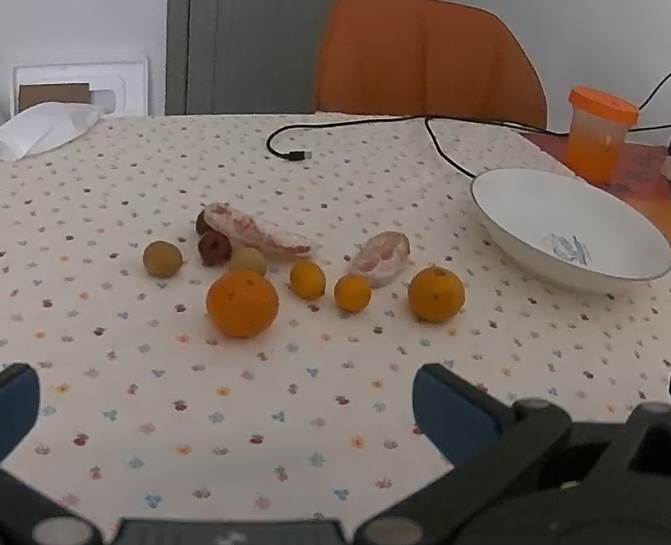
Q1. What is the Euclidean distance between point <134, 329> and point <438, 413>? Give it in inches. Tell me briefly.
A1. The distance from point <134, 329> to point <438, 413> is 9.7 inches.

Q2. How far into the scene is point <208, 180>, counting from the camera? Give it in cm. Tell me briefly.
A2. Point <208, 180> has a depth from the camera of 52.0 centimetres.

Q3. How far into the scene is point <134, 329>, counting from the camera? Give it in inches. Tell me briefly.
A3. The range from the camera to point <134, 329> is 12.9 inches.

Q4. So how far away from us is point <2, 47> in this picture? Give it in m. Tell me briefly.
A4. The distance between the lens and point <2, 47> is 1.469 metres.

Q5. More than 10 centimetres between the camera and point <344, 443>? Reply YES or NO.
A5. YES

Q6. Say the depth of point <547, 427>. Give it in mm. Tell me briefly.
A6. From the lens, point <547, 427> is about 92 millimetres away.

